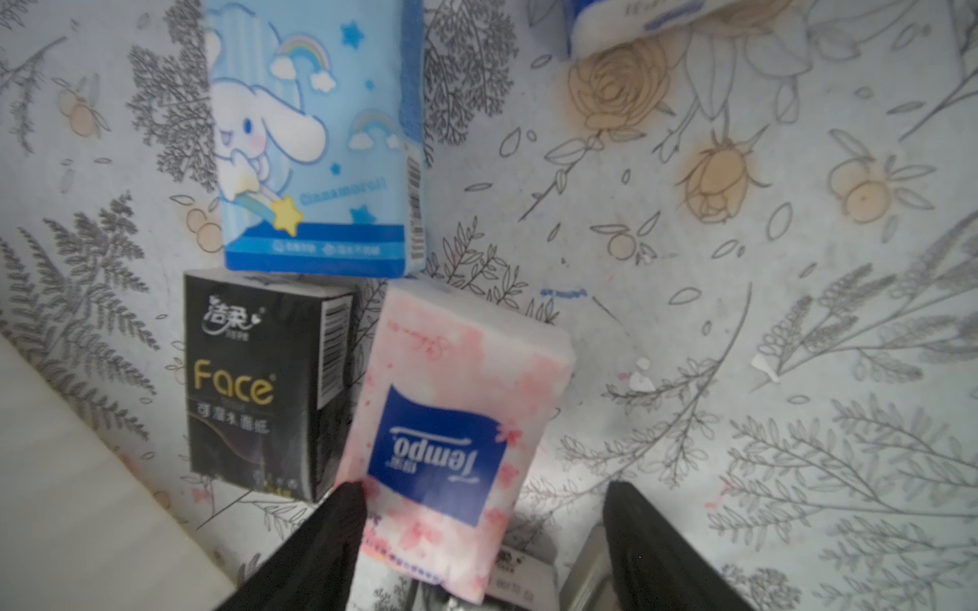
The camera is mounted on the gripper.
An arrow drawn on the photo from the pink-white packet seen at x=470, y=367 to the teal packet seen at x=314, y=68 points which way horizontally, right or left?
left
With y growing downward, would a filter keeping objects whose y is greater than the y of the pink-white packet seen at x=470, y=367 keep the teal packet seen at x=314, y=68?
no
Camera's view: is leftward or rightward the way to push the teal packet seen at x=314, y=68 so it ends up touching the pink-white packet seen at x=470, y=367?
rightward
